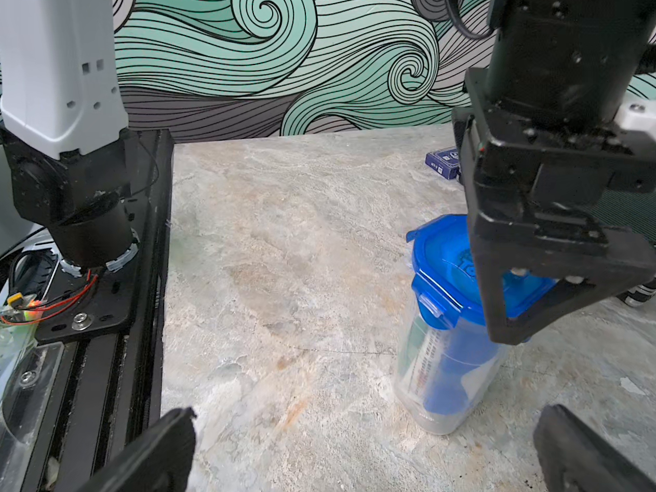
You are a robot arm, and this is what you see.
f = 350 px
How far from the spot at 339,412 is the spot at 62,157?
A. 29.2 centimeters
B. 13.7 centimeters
A
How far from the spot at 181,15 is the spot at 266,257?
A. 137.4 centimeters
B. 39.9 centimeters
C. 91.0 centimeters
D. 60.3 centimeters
B
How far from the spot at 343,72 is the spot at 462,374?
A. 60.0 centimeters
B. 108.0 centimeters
A
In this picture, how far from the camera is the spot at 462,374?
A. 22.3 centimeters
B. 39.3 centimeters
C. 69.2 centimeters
A
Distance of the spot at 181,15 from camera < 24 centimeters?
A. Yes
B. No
B
